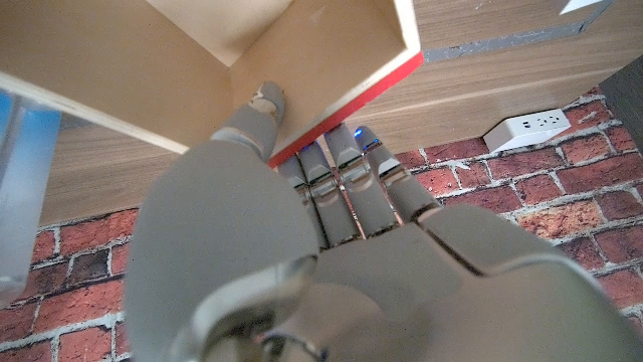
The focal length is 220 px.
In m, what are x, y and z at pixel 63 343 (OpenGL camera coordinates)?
(-0.474, -0.270, -0.420)

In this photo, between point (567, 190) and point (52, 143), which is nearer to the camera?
point (52, 143)

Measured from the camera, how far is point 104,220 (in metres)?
0.492

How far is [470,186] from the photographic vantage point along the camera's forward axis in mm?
521

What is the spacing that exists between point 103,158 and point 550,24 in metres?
0.629

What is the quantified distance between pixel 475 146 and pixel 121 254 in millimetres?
836

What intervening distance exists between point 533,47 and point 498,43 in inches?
2.74

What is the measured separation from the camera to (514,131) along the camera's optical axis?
1.573ft

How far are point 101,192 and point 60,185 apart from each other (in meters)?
0.053

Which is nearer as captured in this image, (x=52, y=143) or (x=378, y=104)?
(x=52, y=143)

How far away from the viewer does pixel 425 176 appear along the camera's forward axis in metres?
0.521

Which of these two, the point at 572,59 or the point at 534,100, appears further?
the point at 534,100

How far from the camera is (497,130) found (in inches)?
20.04

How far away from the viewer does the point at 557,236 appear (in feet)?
1.600

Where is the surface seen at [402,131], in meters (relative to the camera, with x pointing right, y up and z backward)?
(0.172, 0.102, -0.447)

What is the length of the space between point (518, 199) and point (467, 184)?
4.64 inches

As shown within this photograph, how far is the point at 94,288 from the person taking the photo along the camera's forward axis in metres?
0.447

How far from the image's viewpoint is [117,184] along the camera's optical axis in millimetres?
397

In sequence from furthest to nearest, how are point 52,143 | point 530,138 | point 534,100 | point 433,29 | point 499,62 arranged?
point 530,138 → point 534,100 → point 499,62 → point 433,29 → point 52,143

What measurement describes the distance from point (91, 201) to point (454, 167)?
77.4 cm

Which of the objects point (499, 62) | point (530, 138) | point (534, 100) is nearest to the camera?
point (499, 62)

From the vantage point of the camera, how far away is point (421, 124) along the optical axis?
17.23 inches

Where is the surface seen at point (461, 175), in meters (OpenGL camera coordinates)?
(0.343, 0.024, -0.527)
